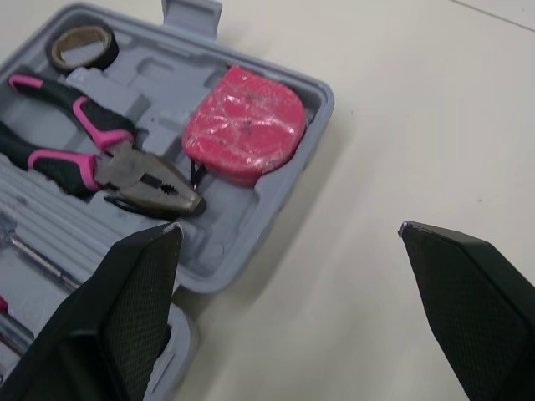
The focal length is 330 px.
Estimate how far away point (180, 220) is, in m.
0.155
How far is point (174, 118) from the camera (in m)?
0.178
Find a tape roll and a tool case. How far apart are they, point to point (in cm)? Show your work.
Tape roll: at (82, 32), depth ≈ 20.8 cm
Tool case: at (168, 67), depth ≈ 19.8 cm
Difference across the image ≈ 6.6 cm
Depth difference = 20.8 − 19.8 = 1.0 cm
Total distance = √(difference across the image² + depth difference²) = √(6.6² + 1.0²) = 6.7 cm
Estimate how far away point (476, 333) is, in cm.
6.8
